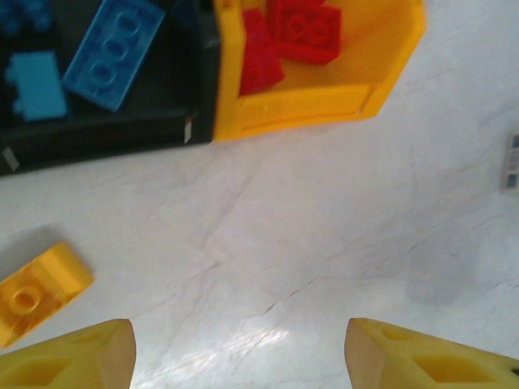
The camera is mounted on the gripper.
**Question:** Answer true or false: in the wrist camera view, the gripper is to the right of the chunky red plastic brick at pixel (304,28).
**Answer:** false

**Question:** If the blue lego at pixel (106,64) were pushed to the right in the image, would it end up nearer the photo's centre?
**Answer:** yes

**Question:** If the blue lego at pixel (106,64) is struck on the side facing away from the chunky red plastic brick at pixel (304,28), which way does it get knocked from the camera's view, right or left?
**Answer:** right

